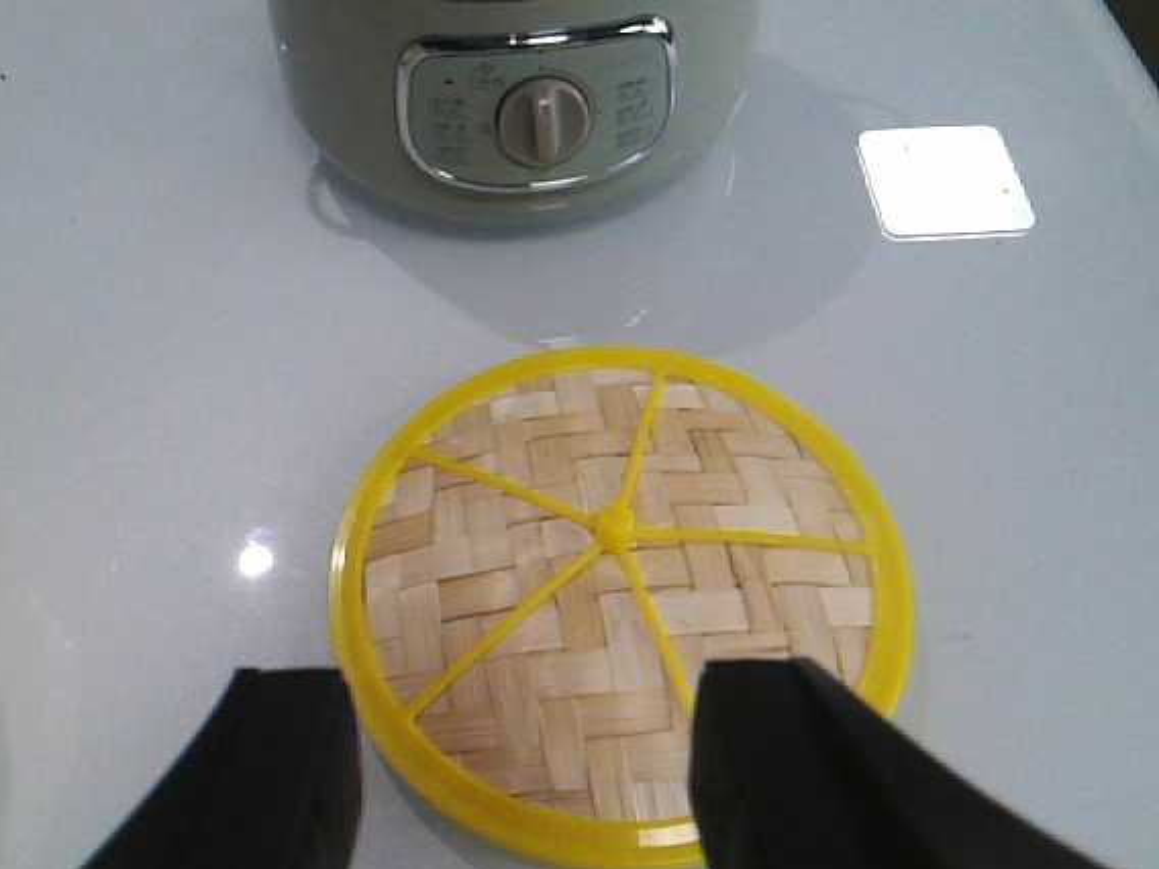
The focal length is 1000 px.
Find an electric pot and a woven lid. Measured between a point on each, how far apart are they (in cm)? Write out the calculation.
Electric pot: at (476, 111), depth ≈ 43.2 cm
Woven lid: at (594, 521), depth ≈ 37.7 cm
Offset across the image ≈ 17.9 cm
Depth offset = 43.2 - 37.7 = 5.5 cm
Total distance = √(offset across the image² + depth offset²) = √(17.9² + 5.5²) = 18.7 cm
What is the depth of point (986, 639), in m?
0.390
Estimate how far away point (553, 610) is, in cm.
36.2
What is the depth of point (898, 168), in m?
0.538
